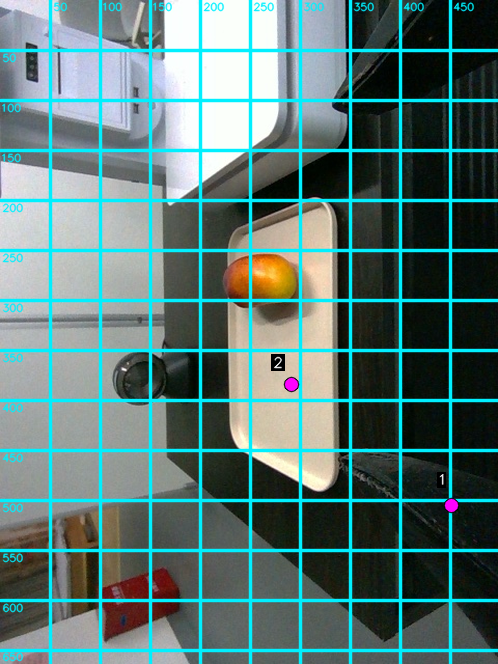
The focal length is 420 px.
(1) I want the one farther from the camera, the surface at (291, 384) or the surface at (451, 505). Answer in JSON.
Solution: {"estimate": "surface at (291, 384)"}
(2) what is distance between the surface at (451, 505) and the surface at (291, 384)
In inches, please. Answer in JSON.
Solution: {"estimate_in": 16.0}
